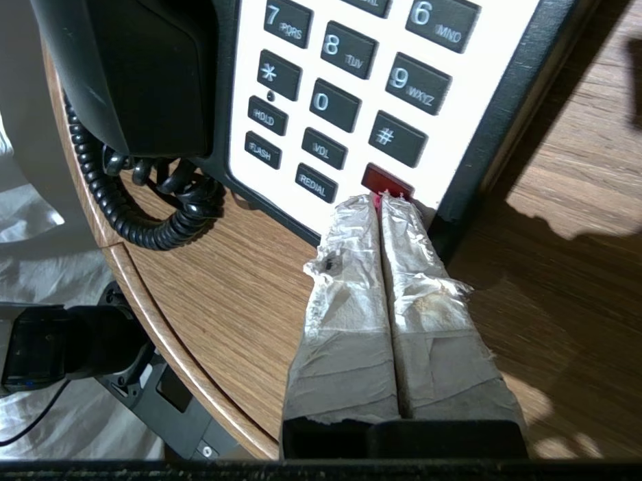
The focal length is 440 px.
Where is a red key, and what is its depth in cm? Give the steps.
Pixel: (386, 179)
Opposite edges: (364, 172), (410, 200)
Size in pixels = sqrt((410 - 364)**2 + (200 - 172)**2) = 54 px
Actual size ~ 1.5 cm
Distance = focal length * actual size / size in pixels = 440 * 1.5 / 54 = 12.2 cm
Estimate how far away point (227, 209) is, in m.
0.21
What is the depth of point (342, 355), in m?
0.08
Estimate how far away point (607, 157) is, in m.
0.12
